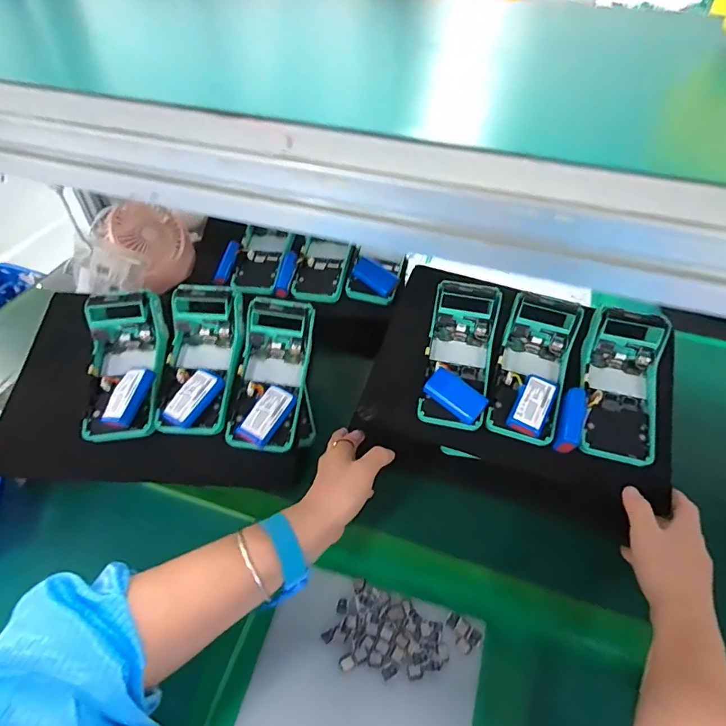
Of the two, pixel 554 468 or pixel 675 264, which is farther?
pixel 554 468

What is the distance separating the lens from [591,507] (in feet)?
1.59

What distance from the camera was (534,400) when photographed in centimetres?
49.2

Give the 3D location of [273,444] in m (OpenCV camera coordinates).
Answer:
(-0.097, 0.088, 0.483)

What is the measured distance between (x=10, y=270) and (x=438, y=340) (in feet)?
3.64

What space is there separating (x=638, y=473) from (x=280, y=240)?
0.61 m

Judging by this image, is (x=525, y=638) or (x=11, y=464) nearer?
(x=525, y=638)

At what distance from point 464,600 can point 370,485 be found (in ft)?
0.52

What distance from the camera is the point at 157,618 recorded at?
1.054ft

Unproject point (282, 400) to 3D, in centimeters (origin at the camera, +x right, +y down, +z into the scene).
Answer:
(-8.9, 4.1, 49.6)

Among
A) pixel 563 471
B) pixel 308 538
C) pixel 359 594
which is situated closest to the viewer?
pixel 308 538

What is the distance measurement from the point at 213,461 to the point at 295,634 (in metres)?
0.34

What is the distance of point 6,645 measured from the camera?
0.28 metres

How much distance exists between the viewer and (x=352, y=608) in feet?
1.45

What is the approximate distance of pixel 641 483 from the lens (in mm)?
472

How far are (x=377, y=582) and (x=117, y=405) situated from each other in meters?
0.33

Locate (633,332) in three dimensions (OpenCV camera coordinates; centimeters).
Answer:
(32.9, -3.7, 54.6)

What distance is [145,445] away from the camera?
0.66 metres

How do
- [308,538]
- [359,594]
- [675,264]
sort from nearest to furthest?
[675,264] → [308,538] → [359,594]

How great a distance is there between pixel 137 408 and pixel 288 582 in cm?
25.3

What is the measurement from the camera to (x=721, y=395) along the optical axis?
2.212ft

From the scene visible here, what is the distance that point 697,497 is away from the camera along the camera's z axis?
65.4 cm
